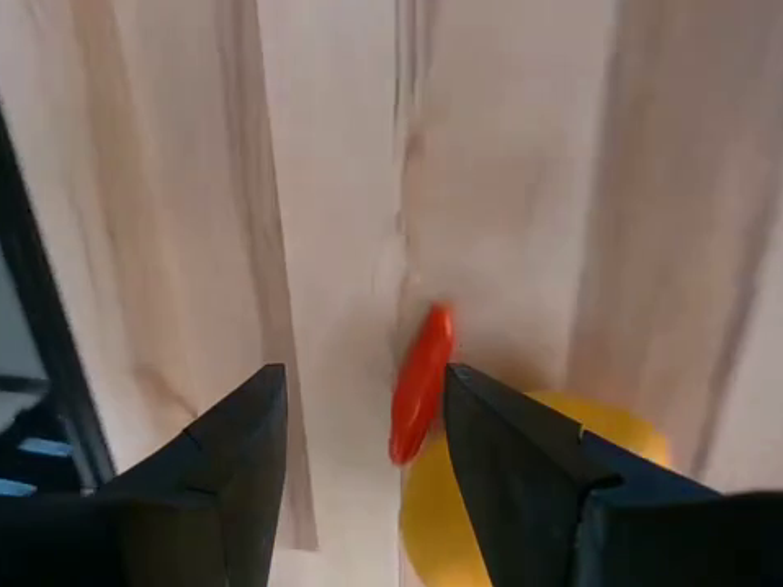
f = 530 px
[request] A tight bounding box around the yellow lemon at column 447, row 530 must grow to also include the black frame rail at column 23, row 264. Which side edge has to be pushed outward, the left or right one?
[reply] left
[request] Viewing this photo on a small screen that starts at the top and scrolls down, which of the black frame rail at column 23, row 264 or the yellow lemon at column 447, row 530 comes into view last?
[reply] the yellow lemon
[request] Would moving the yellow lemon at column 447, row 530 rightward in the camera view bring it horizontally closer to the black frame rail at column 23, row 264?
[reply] no
